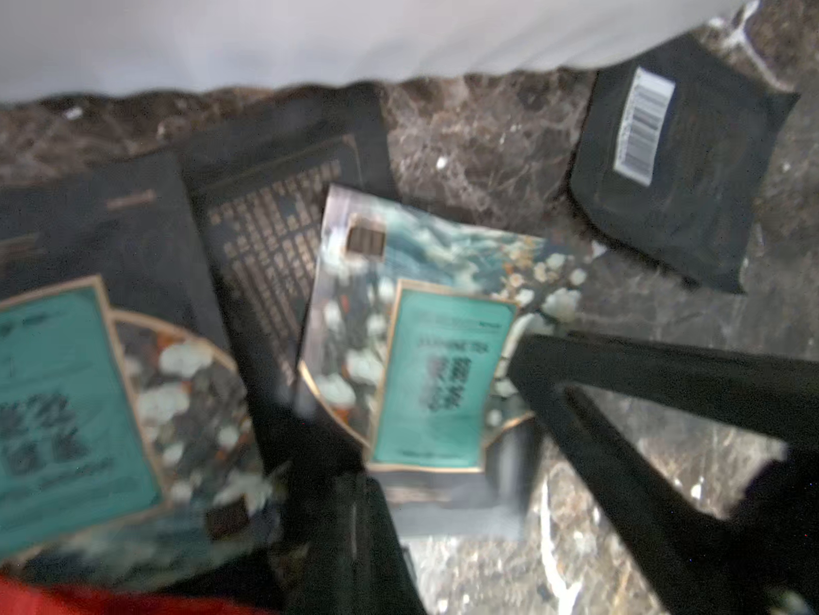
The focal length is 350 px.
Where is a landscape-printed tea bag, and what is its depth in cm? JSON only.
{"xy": [71, 459], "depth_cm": 7.1}
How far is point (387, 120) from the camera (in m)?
0.095
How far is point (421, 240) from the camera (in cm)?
8.9
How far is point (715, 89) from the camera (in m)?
0.128
